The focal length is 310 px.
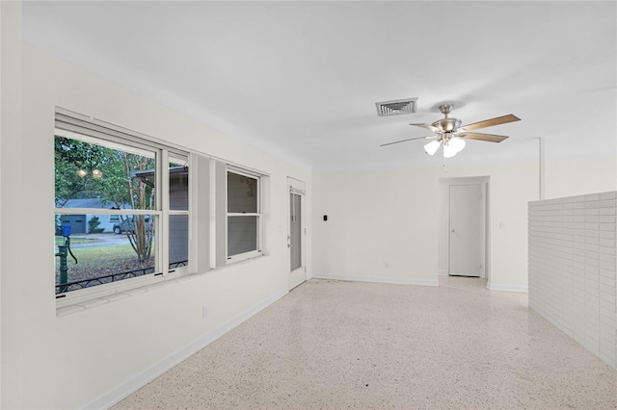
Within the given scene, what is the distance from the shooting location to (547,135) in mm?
3873

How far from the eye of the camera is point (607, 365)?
2848 mm

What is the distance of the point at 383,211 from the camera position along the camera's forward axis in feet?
20.2

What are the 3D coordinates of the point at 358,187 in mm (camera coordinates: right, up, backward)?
(1003, 360, -6348)

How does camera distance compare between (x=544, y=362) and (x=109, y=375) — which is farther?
(x=544, y=362)

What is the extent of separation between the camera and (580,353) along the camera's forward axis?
307 centimetres

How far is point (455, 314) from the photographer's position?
421 centimetres

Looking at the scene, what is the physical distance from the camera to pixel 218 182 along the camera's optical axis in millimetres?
3449

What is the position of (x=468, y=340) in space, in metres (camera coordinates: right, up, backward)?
(1.69, -1.43, -3.33)

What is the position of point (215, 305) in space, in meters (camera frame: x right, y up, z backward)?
(-0.99, -1.07, -3.34)

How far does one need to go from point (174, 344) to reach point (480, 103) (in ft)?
11.3

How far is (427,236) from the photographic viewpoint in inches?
233

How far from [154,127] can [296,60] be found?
134cm

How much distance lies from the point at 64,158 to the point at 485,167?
6011 mm

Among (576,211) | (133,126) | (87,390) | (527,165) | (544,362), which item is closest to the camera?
(87,390)

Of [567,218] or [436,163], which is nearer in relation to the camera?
[567,218]

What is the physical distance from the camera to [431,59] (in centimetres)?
202

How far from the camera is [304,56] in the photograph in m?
2.00

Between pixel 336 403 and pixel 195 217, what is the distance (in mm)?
2067

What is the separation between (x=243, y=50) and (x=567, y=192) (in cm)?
584

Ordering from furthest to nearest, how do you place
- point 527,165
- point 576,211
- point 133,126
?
point 527,165 → point 576,211 → point 133,126

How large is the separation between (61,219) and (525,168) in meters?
6.40

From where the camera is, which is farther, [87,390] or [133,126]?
[133,126]
